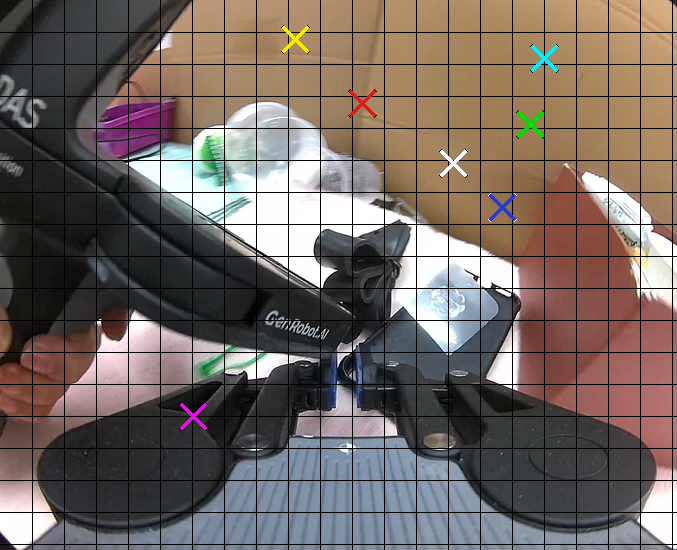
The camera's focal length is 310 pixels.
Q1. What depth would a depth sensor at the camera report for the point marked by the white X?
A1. 39.8 cm

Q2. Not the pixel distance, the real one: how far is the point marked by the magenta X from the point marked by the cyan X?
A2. 46.3 cm

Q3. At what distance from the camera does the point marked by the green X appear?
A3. 32.7 cm

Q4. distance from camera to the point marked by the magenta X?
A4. 6.1 cm

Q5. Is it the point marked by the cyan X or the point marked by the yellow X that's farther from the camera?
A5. the point marked by the yellow X

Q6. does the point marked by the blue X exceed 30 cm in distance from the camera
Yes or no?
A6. yes

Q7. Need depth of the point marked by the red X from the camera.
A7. 42.8 cm

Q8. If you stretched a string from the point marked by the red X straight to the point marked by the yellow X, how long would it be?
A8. 16.5 cm

